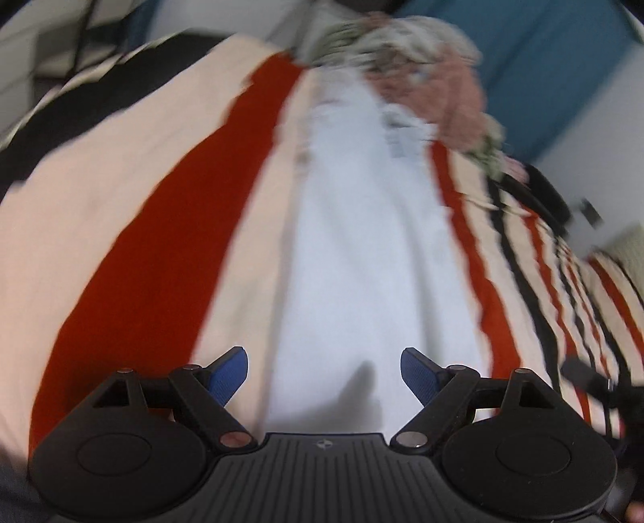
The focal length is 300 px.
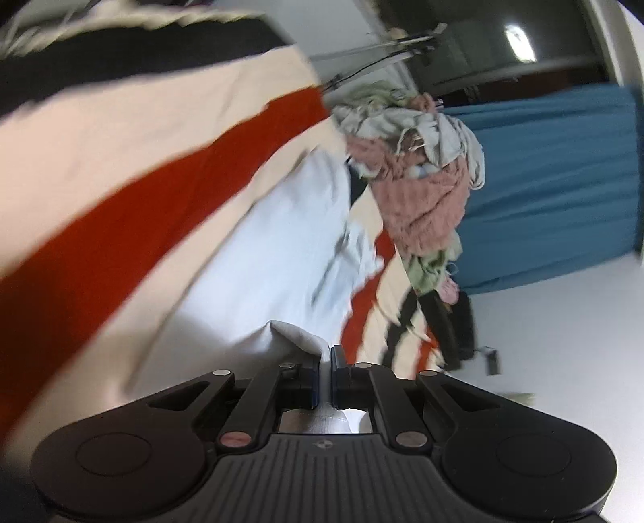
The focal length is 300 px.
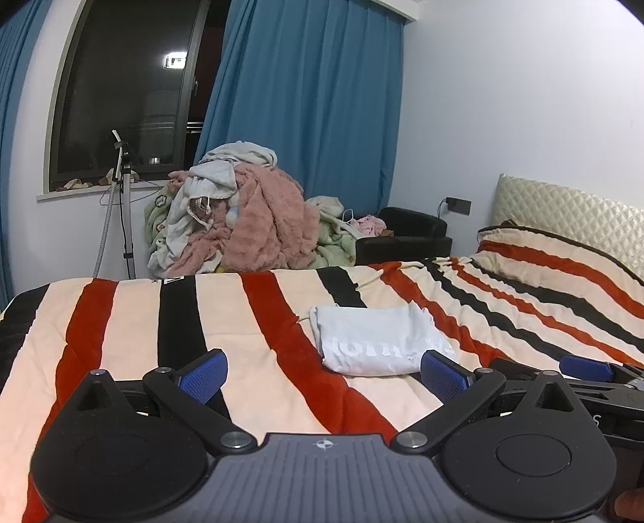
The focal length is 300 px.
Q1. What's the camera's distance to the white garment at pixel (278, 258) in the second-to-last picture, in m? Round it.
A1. around 0.39 metres

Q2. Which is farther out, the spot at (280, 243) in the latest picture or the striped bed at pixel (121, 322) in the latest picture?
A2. the spot at (280, 243) in the latest picture

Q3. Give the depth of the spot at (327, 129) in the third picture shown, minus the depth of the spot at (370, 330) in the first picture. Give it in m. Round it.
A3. 1.57 metres

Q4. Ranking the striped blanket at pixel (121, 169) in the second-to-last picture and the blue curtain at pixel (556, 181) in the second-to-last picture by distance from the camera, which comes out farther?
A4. the blue curtain

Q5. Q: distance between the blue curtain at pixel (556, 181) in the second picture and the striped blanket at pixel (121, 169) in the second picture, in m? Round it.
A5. around 2.10 metres

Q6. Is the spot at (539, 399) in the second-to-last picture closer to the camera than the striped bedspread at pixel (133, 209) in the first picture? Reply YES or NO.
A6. NO

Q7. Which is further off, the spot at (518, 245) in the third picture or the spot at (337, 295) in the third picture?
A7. the spot at (518, 245) in the third picture

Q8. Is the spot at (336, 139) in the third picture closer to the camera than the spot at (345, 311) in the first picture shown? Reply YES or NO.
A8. NO

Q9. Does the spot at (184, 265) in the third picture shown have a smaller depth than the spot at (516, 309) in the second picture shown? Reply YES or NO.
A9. YES

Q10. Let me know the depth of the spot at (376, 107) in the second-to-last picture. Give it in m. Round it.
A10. around 1.21 metres

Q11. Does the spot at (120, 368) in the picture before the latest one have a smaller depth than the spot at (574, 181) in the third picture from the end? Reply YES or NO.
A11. YES

